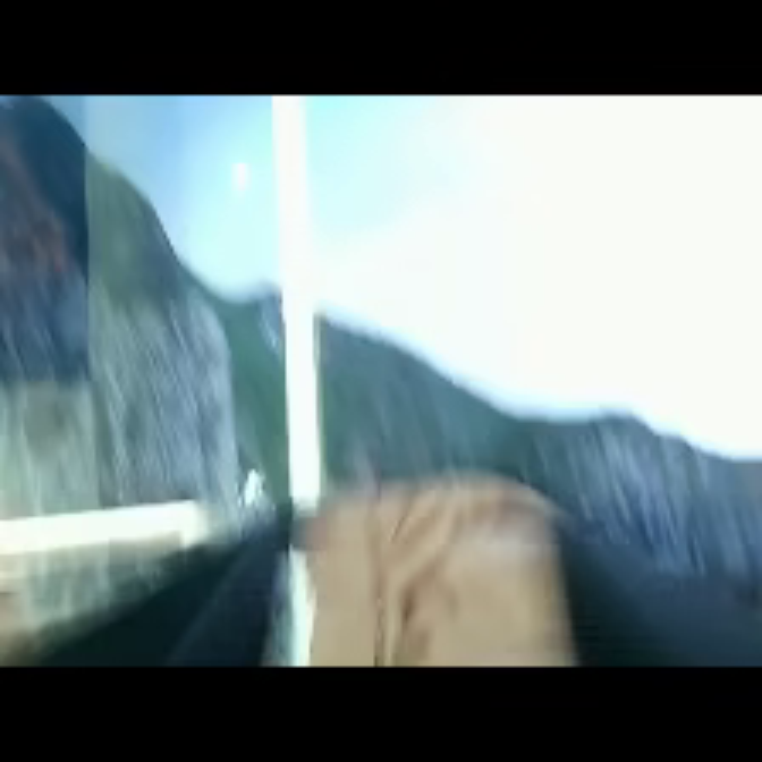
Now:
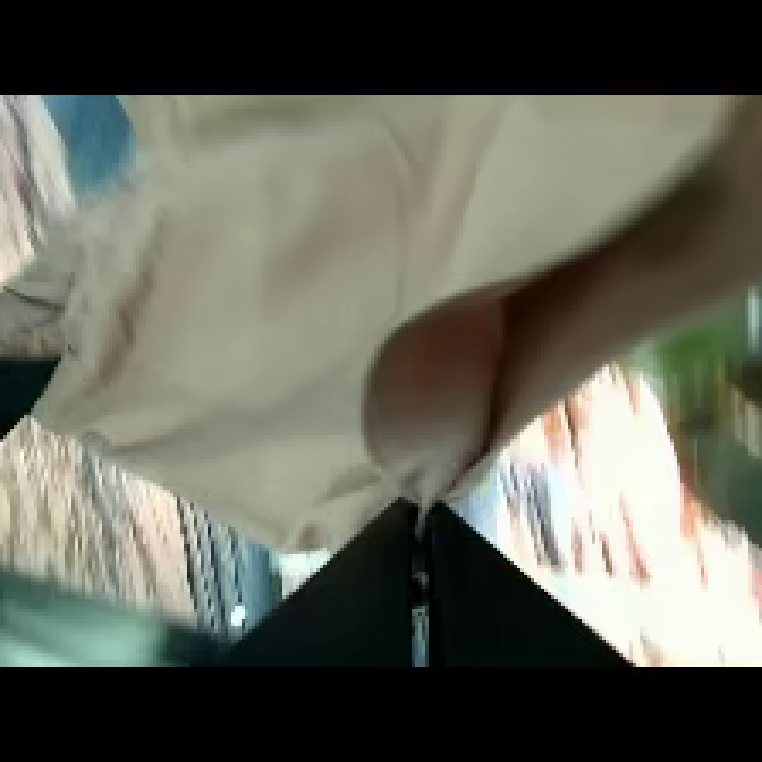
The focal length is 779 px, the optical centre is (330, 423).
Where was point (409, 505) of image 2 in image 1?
on the gripper
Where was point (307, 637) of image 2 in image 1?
on the gripper
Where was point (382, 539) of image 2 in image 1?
on the gripper
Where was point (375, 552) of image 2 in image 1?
on the gripper
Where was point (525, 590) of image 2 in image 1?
on the gripper
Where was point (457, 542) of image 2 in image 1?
on the gripper
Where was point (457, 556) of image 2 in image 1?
on the gripper
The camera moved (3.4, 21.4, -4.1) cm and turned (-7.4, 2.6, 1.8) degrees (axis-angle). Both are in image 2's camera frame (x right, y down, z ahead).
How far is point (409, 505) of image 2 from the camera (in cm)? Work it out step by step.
In image 1: it moves with the camera, so can't triangulate
Estimated depth: about 15.8 cm
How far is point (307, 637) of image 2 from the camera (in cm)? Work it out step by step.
In image 1: it moves with the camera, so can't triangulate
Estimated depth: about 10.4 cm
